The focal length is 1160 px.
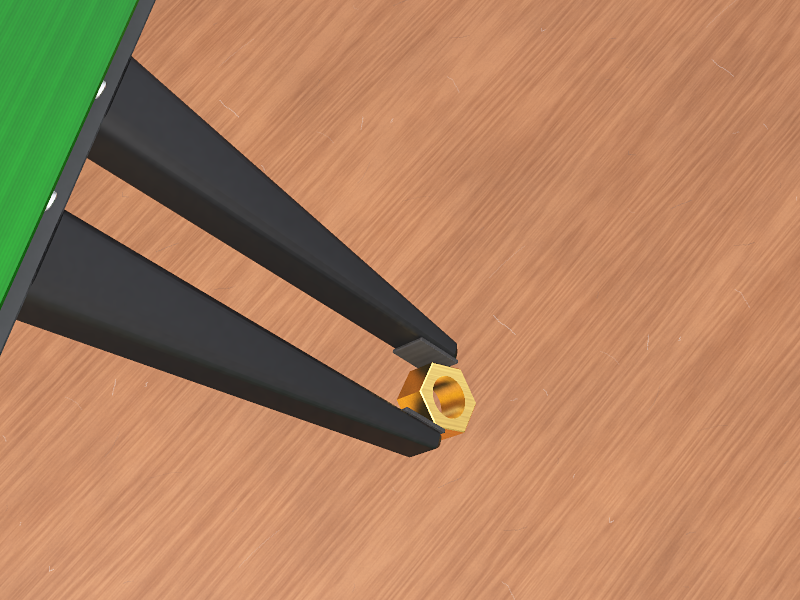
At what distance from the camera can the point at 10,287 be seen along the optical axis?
9.46 inches

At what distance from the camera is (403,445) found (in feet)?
1.054

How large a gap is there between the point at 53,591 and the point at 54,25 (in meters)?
0.303

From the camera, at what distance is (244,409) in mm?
519

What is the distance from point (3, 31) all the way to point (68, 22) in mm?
17

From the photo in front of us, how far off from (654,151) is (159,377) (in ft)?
0.837

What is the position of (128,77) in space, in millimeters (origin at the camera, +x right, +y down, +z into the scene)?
(-67, -55, 287)

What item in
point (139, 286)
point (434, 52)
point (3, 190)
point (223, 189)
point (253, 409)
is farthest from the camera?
point (434, 52)

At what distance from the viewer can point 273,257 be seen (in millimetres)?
312

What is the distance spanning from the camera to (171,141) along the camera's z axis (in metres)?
0.290

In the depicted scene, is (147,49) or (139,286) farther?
(147,49)

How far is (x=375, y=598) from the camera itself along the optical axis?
493 mm

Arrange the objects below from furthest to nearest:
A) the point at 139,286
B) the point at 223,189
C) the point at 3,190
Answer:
1. the point at 223,189
2. the point at 139,286
3. the point at 3,190

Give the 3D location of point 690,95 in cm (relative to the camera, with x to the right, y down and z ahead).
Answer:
(14.1, -9.9, 56.3)

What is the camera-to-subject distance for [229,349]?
28.3cm

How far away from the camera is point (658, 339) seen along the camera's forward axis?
0.526 m

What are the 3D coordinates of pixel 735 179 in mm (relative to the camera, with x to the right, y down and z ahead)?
(159, -57, 550)

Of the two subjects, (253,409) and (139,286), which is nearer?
(139,286)

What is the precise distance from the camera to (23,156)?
0.251 m

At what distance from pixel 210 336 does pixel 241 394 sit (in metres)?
0.022

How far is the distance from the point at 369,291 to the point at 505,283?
22.1 cm

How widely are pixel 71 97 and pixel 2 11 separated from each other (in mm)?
24

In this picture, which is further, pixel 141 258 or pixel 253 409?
pixel 253 409
